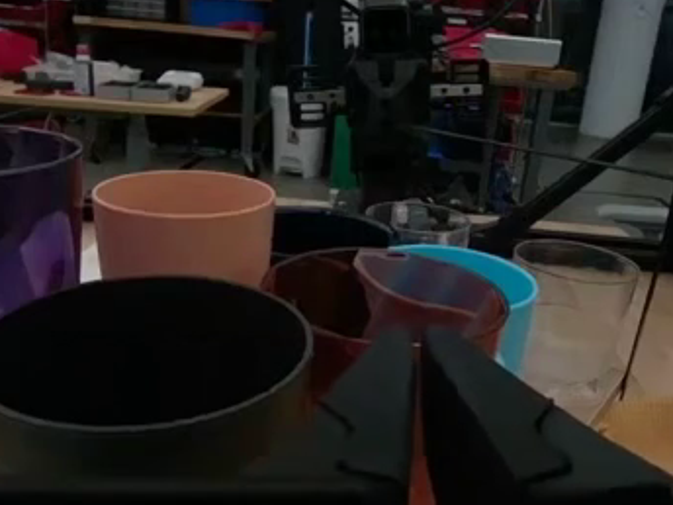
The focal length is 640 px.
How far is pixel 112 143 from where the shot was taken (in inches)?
134.74

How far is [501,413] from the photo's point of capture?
7.2 cm

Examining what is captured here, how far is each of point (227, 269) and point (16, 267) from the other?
0.09m

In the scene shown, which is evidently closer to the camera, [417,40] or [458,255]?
[458,255]

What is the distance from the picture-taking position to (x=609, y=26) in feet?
16.58

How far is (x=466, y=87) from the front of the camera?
58.8 centimetres

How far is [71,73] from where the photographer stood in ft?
8.72

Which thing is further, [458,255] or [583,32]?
[583,32]

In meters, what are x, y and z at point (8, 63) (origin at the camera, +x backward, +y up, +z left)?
(-2.793, 0.817, 1.414)

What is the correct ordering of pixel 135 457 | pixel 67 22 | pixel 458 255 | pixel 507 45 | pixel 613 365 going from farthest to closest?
pixel 67 22 → pixel 507 45 → pixel 613 365 → pixel 458 255 → pixel 135 457

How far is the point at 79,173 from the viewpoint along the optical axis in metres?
0.21

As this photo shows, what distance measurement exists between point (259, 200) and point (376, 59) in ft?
1.02

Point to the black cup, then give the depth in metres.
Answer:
(139, 380), 0.189 metres

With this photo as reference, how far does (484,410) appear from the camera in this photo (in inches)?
2.86

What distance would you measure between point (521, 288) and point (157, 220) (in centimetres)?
17.6

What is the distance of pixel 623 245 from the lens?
0.81 m

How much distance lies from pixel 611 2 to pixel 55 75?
433.4 centimetres

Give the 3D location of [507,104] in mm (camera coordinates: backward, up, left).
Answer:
(-3522, 832, -968)
